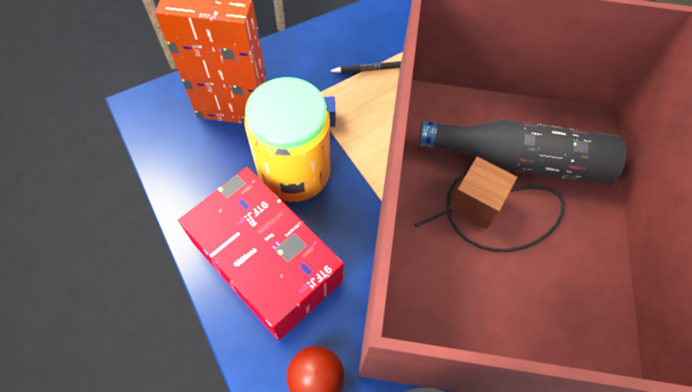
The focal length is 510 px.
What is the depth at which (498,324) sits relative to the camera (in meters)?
0.546

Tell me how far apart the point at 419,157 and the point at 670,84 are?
28.6 centimetres

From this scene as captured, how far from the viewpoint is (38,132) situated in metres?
1.523

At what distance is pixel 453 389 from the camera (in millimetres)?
500

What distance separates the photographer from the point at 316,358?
47.8 centimetres

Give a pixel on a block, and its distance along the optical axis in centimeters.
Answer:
[482,193], 55.6 centimeters

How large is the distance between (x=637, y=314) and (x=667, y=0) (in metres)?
0.511

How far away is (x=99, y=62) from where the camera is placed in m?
1.649

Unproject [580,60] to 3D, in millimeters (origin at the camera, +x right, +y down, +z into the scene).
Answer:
(285, -165, 614)

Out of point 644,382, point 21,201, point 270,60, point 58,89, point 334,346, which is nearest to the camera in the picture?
point 644,382

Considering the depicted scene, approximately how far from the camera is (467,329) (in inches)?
21.37

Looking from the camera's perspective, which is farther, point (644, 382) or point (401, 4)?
point (401, 4)

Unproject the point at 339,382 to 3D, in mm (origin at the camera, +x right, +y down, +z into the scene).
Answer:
(-7, 177, 479)

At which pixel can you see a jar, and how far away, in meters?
(290, 137), 0.495 meters

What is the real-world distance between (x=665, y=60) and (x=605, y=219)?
0.624 ft

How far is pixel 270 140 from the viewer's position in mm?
495

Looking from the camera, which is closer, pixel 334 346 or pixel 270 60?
pixel 334 346

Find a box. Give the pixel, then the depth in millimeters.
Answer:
(263, 251), 511 millimeters

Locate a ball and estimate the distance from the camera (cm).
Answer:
[315, 371], 47.0 cm

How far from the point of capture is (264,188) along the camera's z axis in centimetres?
54.3

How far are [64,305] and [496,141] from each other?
3.916ft
